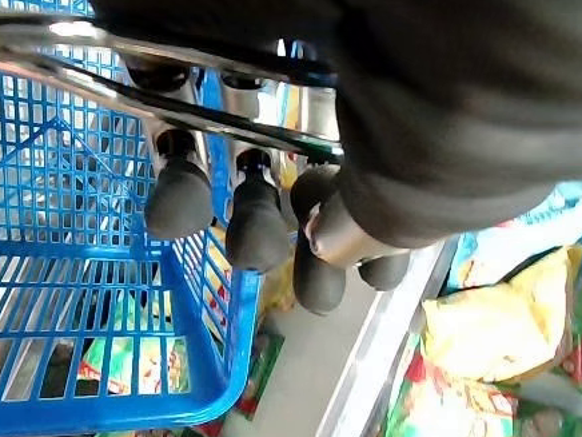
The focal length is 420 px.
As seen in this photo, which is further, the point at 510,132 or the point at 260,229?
the point at 260,229

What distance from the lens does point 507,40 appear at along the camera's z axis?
1.97 inches

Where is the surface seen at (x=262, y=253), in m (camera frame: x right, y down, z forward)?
(-0.008, 0.010, 0.114)

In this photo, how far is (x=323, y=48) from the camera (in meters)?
0.07

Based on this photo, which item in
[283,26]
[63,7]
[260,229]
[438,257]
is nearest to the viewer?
[283,26]

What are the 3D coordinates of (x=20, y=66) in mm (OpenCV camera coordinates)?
(-54, -30, 84)

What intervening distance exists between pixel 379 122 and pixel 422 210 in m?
0.02

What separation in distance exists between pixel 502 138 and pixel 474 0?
1.7cm

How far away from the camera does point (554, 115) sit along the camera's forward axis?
0.182ft

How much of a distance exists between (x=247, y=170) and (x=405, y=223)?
69 mm

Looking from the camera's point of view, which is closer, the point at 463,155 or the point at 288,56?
the point at 463,155

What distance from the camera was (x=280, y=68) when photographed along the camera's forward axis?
9.4 cm

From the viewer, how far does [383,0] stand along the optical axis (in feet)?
0.18

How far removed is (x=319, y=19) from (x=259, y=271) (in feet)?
0.23

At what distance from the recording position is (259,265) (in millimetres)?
116

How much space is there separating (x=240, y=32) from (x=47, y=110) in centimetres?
35.1

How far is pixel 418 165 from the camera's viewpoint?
0.07m

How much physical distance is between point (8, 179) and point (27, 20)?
13.56 inches

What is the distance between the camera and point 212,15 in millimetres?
78

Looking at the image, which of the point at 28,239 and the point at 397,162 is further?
the point at 28,239

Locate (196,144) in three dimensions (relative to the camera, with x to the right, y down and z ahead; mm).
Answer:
(-28, -22, 127)

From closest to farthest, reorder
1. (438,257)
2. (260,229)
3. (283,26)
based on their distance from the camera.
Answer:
(283,26)
(260,229)
(438,257)

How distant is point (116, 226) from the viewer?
1.276 feet
